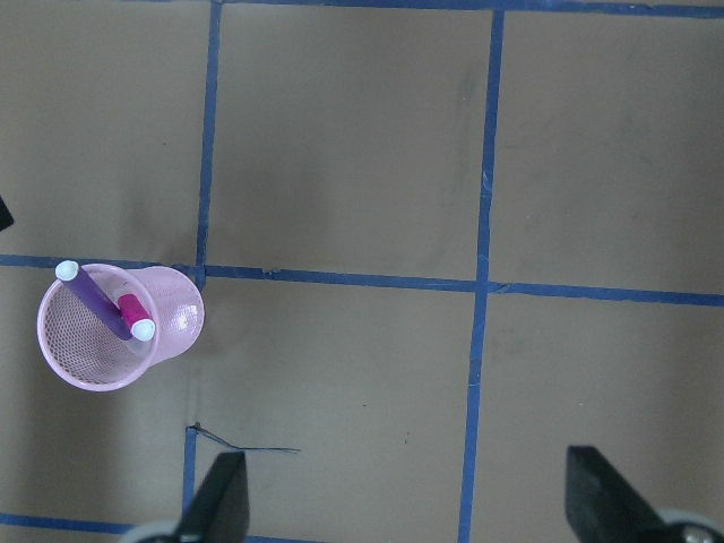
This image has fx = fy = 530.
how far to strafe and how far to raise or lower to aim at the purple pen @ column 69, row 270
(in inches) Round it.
left by 7 / up by 2

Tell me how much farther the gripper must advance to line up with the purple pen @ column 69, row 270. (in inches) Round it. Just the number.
6

